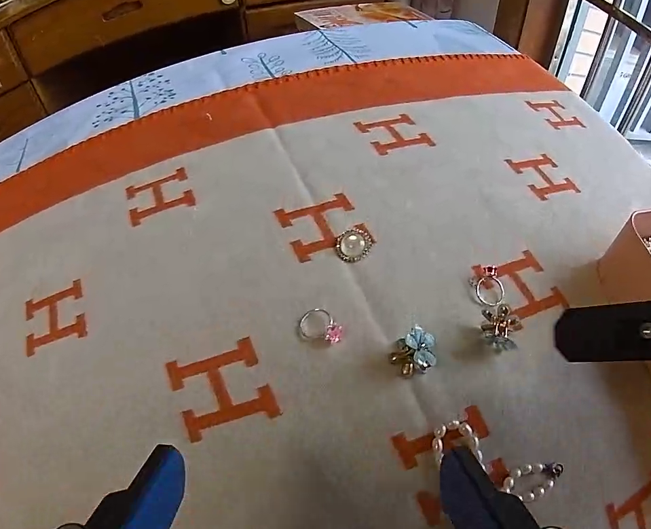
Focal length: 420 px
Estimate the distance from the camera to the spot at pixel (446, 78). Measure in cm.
roughly 35.7 centimeters
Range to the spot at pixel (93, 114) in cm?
roughly 35.3 centimeters
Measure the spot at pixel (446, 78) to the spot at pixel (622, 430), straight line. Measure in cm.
roughly 32.4 centimeters
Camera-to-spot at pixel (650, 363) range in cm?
roughly 18.7 centimeters
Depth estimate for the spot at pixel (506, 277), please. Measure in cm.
roughly 22.4 centimeters
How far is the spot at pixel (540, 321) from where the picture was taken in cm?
roughly 20.8 centimeters
